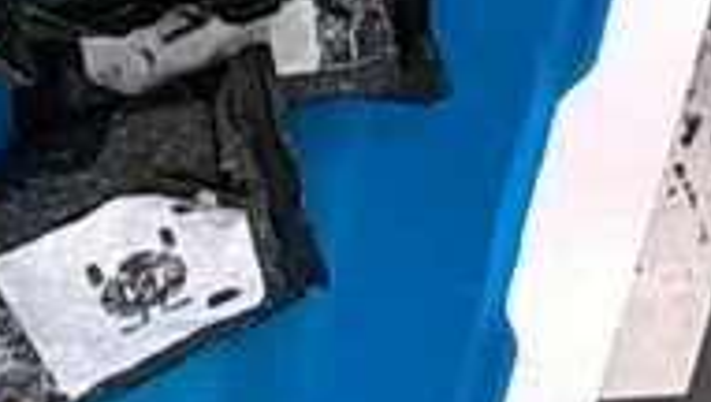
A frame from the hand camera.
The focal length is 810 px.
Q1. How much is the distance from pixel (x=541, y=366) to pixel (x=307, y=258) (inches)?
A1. Estimated: 7.8 inches.

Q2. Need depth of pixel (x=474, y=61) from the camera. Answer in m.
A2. Looks like 0.270 meters.

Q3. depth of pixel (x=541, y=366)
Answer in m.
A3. Roughly 0.400 meters from the viewpoint.

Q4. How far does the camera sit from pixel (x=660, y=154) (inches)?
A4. Looks like 16.7 inches.

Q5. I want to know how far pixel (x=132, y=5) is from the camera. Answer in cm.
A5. The camera is 20.9 centimeters from pixel (x=132, y=5).

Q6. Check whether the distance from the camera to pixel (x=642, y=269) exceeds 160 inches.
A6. Nope.

